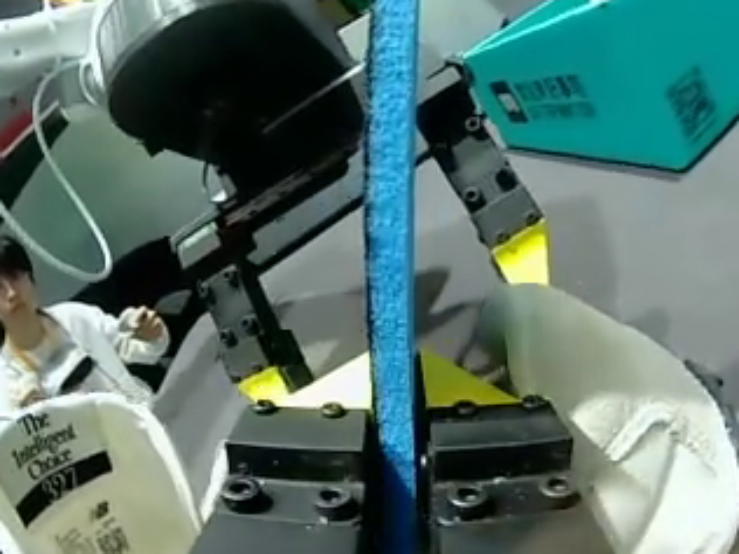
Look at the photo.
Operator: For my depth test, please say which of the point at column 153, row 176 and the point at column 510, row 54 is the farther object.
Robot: the point at column 153, row 176
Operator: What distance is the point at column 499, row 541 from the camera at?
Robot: approx. 0.063 meters
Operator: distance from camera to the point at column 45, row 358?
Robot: approx. 1.152 meters
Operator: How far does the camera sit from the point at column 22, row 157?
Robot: approx. 2.351 meters
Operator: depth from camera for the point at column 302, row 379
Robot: approx. 0.187 meters
